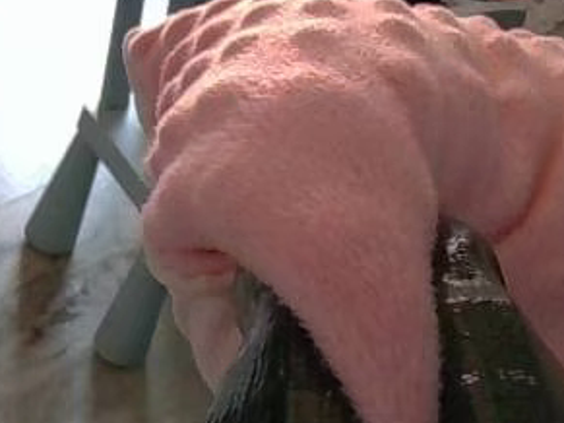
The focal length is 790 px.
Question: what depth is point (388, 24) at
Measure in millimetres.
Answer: 114 millimetres

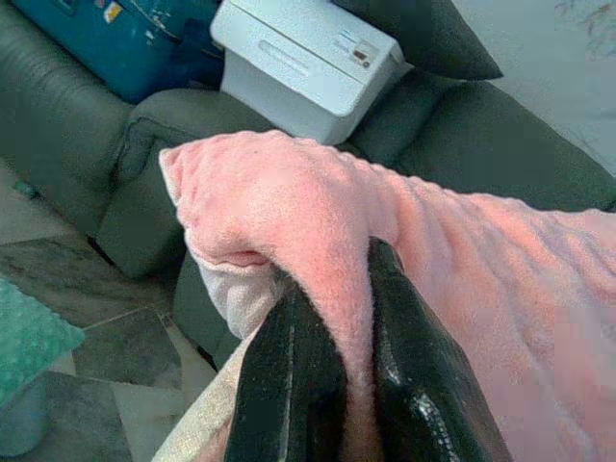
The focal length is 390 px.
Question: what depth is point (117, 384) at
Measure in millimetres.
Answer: 804 millimetres

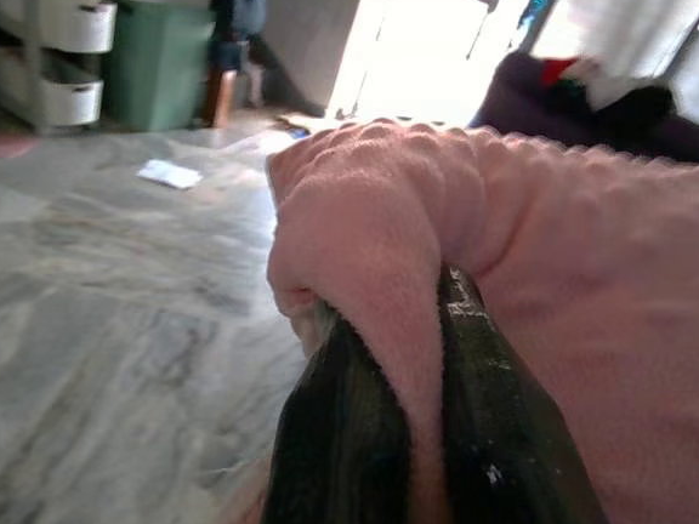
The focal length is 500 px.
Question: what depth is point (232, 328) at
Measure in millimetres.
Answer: 1197 millimetres

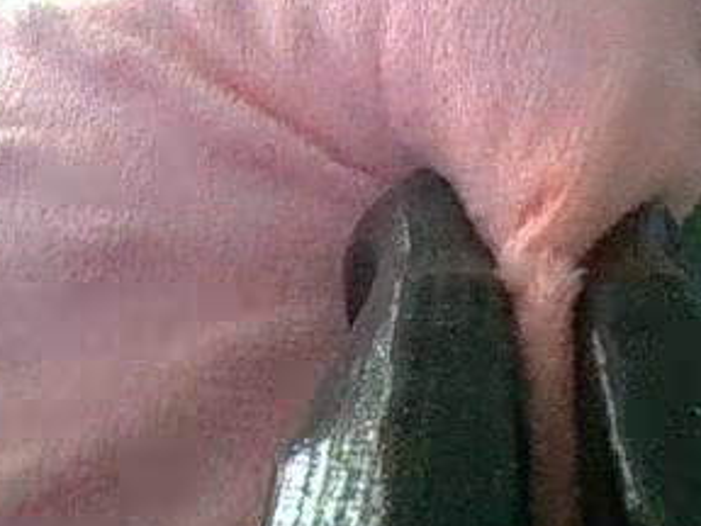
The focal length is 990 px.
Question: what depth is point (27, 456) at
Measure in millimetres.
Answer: 97 millimetres

